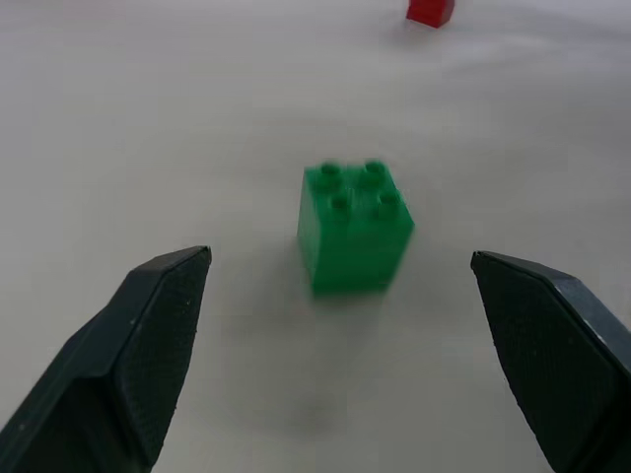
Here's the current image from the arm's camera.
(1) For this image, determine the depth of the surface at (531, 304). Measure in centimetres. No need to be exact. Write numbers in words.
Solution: Seven centimetres.
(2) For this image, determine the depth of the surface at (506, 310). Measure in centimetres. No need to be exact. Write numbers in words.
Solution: Eight centimetres.
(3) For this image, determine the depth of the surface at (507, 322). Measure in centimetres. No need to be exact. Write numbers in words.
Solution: Eight centimetres.
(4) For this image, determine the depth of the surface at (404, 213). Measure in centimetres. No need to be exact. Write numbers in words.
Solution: Thirteen centimetres.
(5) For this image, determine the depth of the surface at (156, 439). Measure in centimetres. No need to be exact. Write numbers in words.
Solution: Seven centimetres.
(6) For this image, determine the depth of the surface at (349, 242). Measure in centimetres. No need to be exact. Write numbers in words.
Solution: Thirteen centimetres.
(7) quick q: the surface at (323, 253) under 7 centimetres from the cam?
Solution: No.
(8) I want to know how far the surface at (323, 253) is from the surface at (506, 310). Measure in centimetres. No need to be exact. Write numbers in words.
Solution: Six centimetres.
